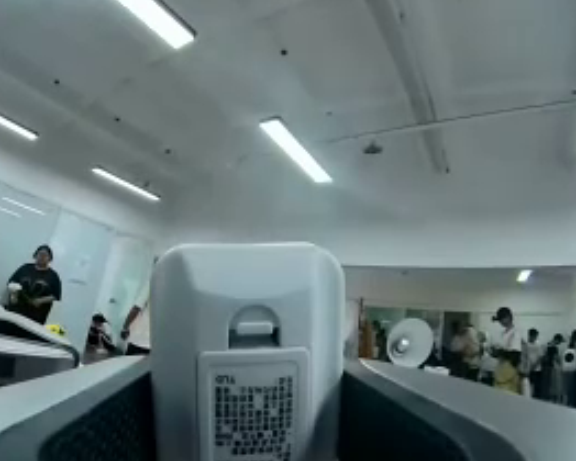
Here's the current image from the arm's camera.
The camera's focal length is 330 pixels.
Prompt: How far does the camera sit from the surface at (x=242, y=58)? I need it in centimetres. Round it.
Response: About 304 centimetres.

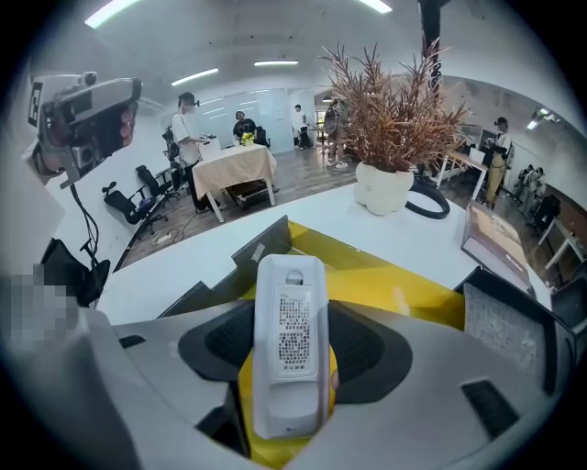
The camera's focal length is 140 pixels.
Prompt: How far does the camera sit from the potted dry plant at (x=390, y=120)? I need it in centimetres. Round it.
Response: About 12 centimetres.

